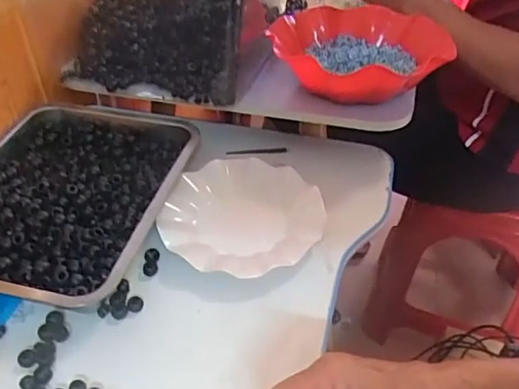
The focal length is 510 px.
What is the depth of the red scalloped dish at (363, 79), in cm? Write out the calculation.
Edge pixels: (273, 51), (456, 51)
Actual span: about 24.0 cm
Apparent span = 456 - 273 = 183 px
Distance = focal length * actual span / apparent span = 510 * 24.0 / 183 = 66.9 cm
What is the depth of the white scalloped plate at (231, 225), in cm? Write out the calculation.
Edge pixels: (156, 218), (327, 217)
Actual span: about 19.5 cm
Apparent span = sqrt((327 - 156)^2 + (218 - 217)^2) = 171 px
Distance = focal length * actual span / apparent span = 510 * 19.5 / 171 = 58.2 cm
